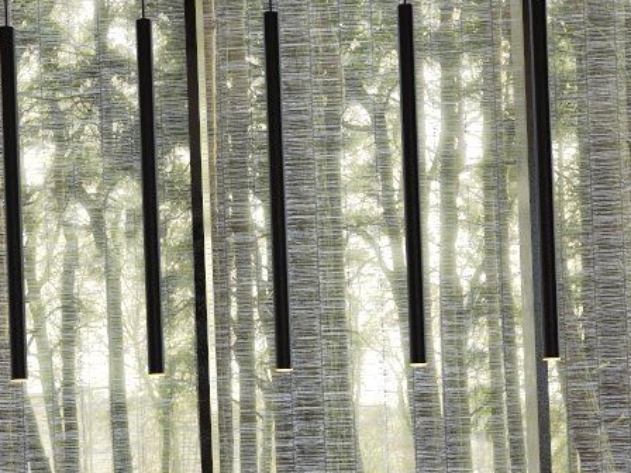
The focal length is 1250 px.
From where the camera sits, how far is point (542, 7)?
454 cm

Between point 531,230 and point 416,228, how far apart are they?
4.37 ft

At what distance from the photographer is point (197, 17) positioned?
19.3 ft

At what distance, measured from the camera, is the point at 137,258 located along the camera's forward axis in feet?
18.6

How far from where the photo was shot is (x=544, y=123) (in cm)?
448

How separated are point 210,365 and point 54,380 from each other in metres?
0.72

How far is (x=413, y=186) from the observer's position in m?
4.45

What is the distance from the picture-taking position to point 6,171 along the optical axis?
14.7ft

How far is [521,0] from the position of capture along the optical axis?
18.9 feet

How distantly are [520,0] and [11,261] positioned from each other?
2.67 metres

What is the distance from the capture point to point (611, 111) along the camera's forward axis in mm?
19006

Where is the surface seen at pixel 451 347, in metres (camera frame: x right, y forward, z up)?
(0.61, 5.60, -0.49)

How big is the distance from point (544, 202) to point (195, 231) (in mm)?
1798

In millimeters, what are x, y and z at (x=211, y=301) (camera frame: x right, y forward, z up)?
(-485, 5843, -305)

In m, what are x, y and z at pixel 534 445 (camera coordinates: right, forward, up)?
(0.99, 5.59, -0.94)

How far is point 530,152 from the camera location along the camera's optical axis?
223 inches
